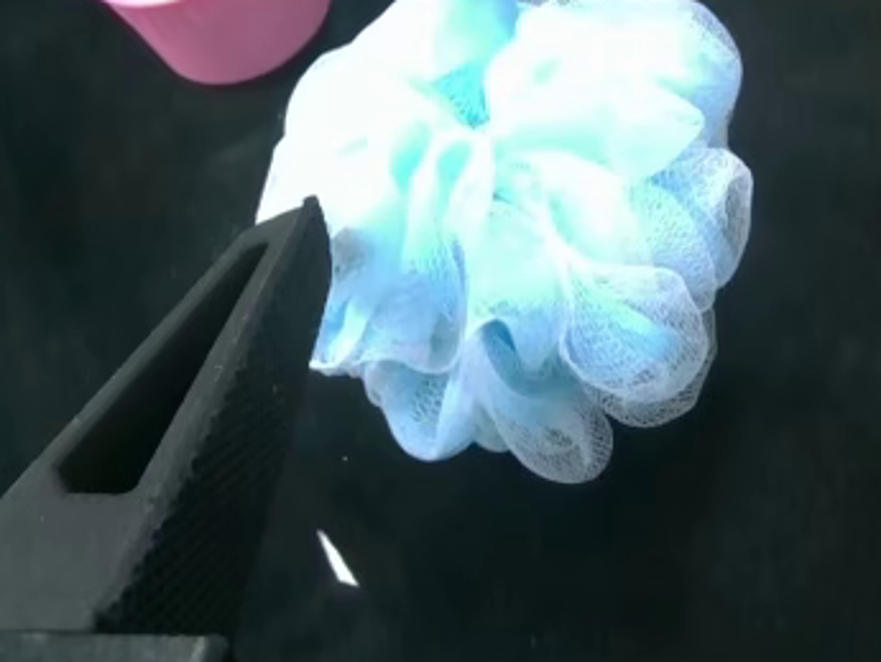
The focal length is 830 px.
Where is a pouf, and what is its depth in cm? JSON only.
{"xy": [522, 218], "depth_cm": 18.4}
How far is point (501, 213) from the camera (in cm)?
18.4
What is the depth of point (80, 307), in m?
0.316
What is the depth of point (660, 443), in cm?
25.5
